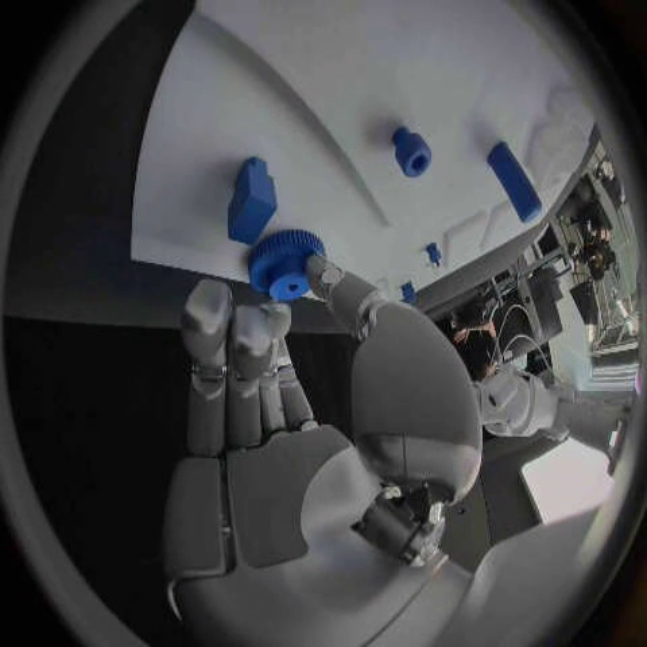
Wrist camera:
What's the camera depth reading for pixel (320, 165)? 76 millimeters
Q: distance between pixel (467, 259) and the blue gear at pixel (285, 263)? 296 millimeters
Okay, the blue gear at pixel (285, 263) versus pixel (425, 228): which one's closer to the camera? The blue gear at pixel (285, 263)
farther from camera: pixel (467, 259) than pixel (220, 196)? Yep
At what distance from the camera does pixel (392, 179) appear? 80 millimeters
